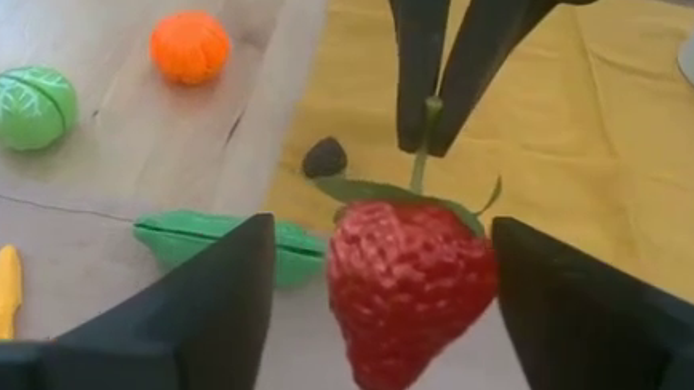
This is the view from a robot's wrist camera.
Query: how far between the small dark ball located at <327, 154> and the red strawberry located at <408, 294>
(Unit: cm) Answer in a sentence.
Result: Measured in 3D, the distance from the small dark ball located at <327, 154> to the red strawberry located at <408, 294> is 22.9 cm.
Query: In the actual world, point <424, 0> is how far from point <141, 55> in cm? Answer in a sentence.
Result: Point <141, 55> lies at a distance from point <424, 0> of about 30.1 cm.
Query: What's the depth of the red strawberry located at <408, 294> in this frame in cm? Answer in a sentence.
Result: Measured from the camera, the red strawberry located at <408, 294> is 8.7 cm away.
Query: Depth estimate for the small dark ball located at <327, 154>, please. (Unit: cm) Answer in a sentence.
Result: Relative to the camera, the small dark ball located at <327, 154> sits at a depth of 31.1 cm.
Query: what is distance of point <568, 88> to the camera
(Unit: cm) Tell me briefly.
Result: The range from the camera to point <568, 88> is 40.4 cm.
Query: Checking: how far is point <683, 135> from my camera right now in cm? Tell me briefly.
Result: From the lens, point <683, 135> is about 39.2 cm away.
Query: Tell me the distance from the viewpoint to point <624, 229>. (Unit: cm) Answer in a sentence.
Result: In this image, the depth of point <624, 229> is roughly 33.1 cm.
